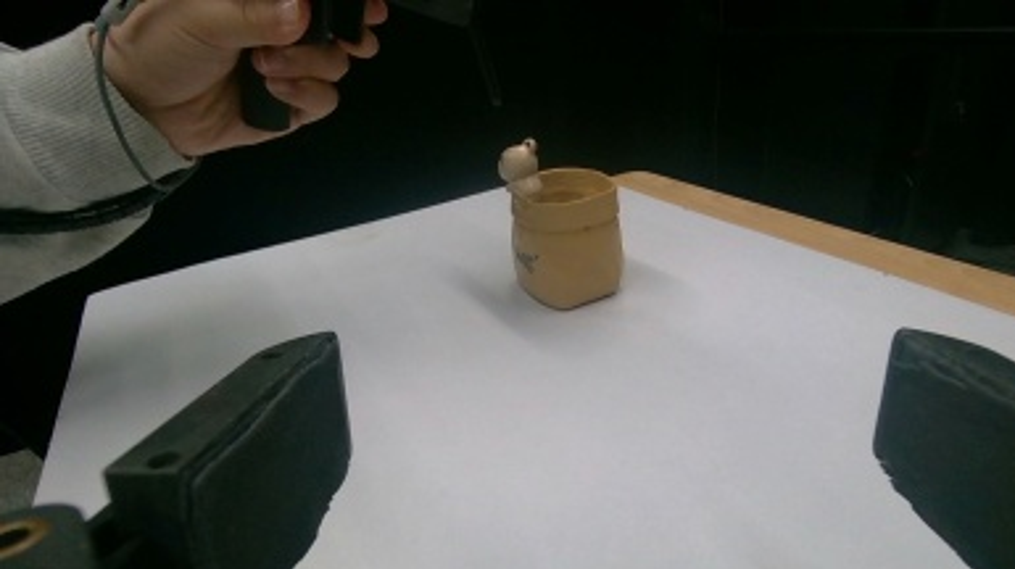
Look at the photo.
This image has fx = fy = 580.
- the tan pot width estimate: 7.0 centimetres.
